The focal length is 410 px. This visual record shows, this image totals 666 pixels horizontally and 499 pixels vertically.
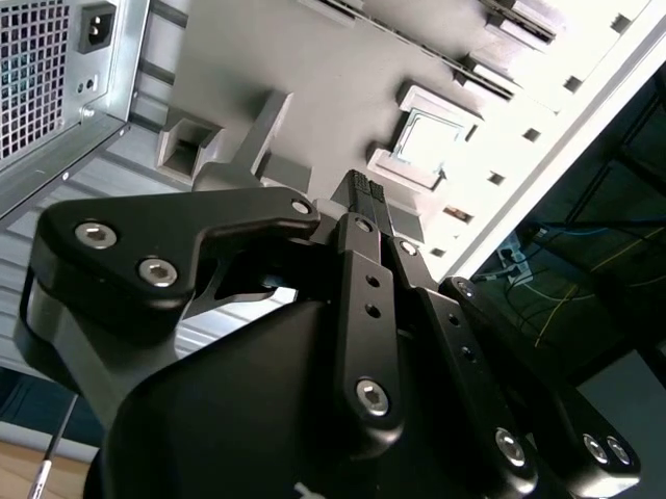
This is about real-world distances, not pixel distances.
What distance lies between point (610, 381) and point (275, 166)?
72.36 inches

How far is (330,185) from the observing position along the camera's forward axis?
31.9 centimetres

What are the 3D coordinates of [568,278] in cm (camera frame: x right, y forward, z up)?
(79.7, 137.4, -10.3)

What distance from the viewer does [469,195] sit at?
32.8 cm

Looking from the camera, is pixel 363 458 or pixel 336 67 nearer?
pixel 363 458

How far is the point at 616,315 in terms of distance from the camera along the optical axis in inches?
50.38

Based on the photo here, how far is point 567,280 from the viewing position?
1.396m

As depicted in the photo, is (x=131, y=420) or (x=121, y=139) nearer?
(x=131, y=420)

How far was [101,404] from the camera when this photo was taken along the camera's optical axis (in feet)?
0.220

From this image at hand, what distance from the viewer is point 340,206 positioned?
0.149 metres

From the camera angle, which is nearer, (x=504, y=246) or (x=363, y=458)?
(x=363, y=458)

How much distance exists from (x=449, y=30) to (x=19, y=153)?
0.252 meters

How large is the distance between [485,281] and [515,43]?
1.277 metres

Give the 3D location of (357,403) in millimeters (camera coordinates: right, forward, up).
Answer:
(4, 64, -24)

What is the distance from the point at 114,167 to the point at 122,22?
0.374ft

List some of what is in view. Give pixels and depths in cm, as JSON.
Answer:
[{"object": "cpu", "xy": [431, 140], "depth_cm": 28.3}]

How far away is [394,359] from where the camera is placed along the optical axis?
0.078 meters

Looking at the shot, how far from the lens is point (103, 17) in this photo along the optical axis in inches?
9.05
